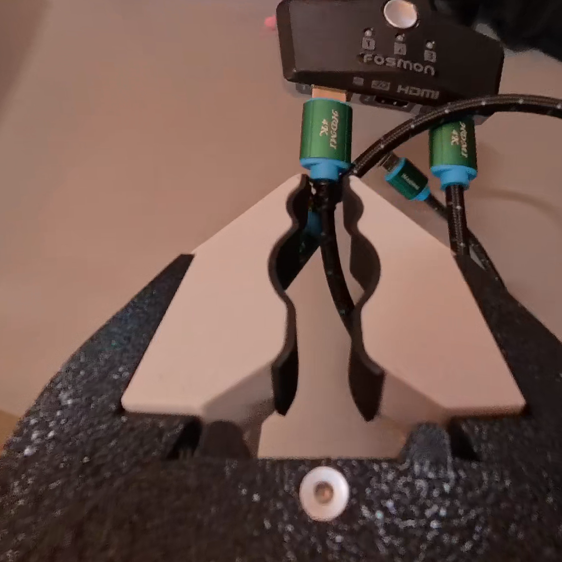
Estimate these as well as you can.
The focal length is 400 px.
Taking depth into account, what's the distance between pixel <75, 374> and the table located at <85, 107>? 13.2 inches
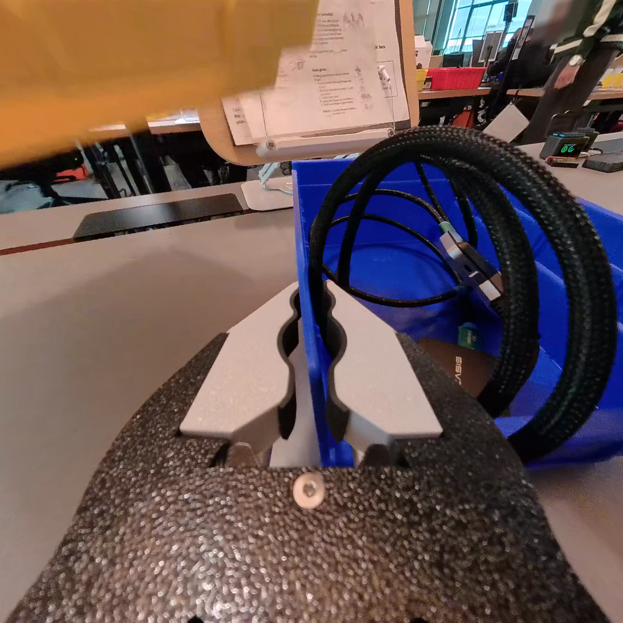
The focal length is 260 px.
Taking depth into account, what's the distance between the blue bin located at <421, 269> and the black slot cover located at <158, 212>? 17.2 inches
